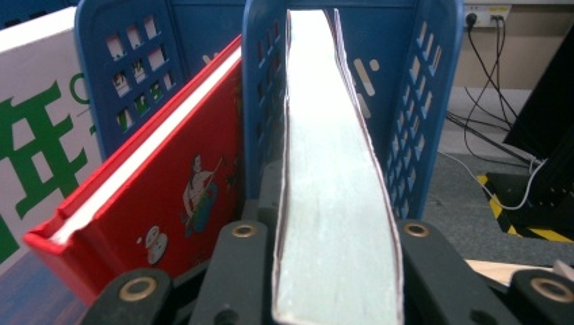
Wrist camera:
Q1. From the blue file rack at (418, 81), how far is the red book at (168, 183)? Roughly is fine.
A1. approx. 14 cm

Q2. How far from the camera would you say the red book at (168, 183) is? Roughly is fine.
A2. approx. 9 cm

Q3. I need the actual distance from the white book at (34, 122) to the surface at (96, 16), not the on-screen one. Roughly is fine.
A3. approx. 6 cm

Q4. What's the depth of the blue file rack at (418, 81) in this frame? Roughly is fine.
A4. approx. 16 cm

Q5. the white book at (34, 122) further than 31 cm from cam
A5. nope

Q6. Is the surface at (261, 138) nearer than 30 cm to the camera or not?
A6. yep

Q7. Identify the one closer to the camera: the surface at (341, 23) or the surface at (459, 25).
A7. the surface at (459, 25)

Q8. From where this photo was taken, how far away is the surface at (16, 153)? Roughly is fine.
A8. approx. 12 cm

